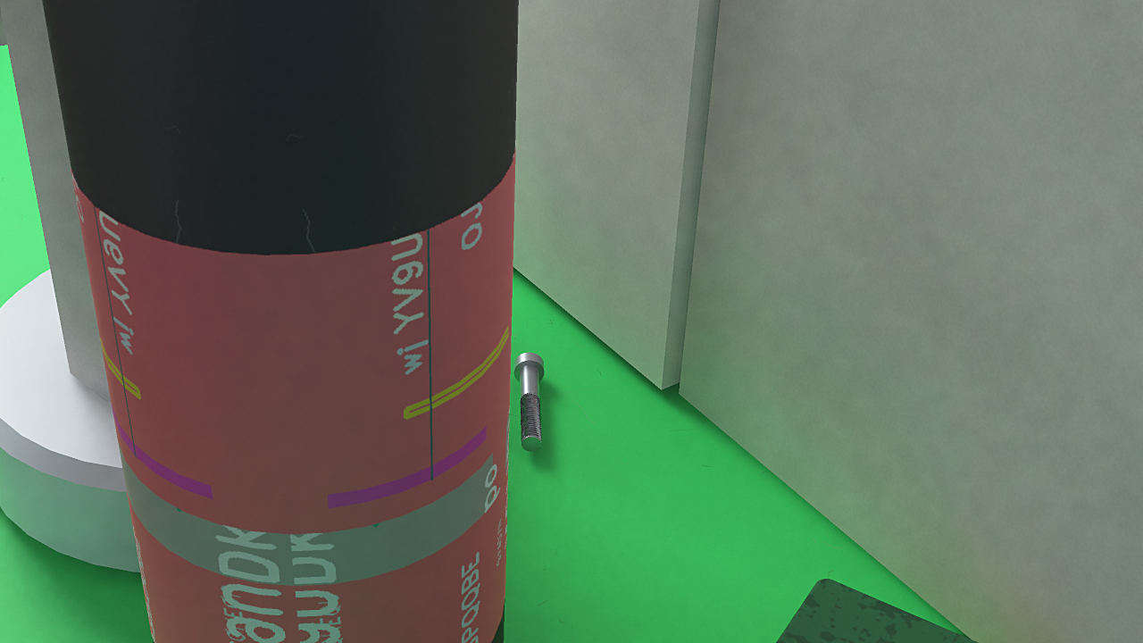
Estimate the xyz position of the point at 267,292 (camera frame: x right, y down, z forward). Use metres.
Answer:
(-0.047, -0.005, 0.226)

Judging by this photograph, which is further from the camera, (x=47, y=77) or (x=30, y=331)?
(x=30, y=331)

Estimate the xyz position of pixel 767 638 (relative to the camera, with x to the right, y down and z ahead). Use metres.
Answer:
(0.049, 0.080, 0.364)

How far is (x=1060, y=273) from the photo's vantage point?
0.306 m

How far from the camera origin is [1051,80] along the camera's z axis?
294 millimetres

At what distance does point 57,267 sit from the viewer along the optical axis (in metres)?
0.362

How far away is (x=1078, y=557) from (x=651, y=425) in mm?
141

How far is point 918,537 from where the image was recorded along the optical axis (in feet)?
1.215

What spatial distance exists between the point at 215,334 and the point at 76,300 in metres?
0.147

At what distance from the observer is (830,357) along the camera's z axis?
1.241 ft

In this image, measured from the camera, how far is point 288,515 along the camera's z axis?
0.252 m

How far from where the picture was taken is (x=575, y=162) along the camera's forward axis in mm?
442

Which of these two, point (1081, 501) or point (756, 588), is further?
point (756, 588)

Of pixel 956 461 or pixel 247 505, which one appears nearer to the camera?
pixel 247 505

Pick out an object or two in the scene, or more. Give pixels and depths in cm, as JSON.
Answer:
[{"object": "bolt", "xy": [529, 398], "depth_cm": 42.9}]

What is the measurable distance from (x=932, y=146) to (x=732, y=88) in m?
0.069

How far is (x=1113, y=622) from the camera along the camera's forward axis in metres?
0.323

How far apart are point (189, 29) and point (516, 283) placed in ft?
0.966
